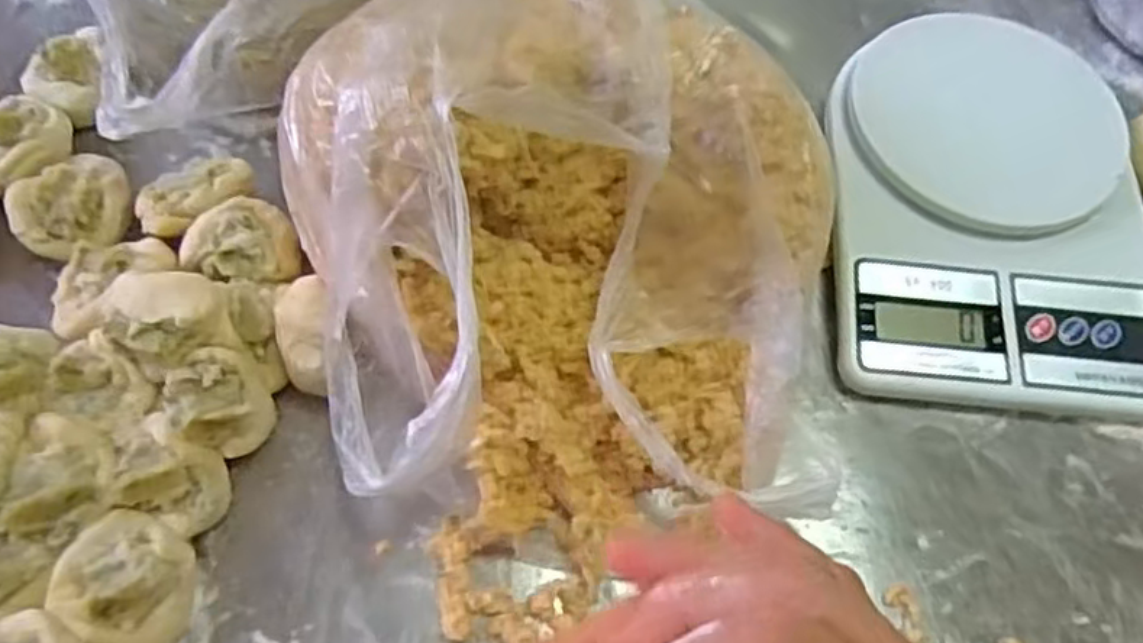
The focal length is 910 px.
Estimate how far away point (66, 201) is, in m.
0.410
